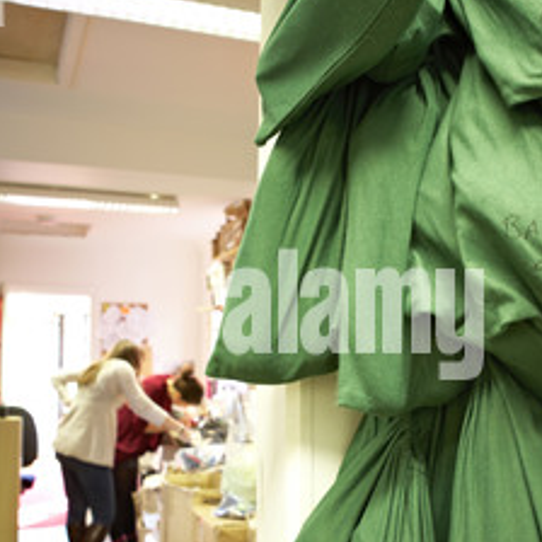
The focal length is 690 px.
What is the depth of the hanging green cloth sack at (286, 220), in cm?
68.8
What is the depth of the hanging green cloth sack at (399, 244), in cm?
64.4
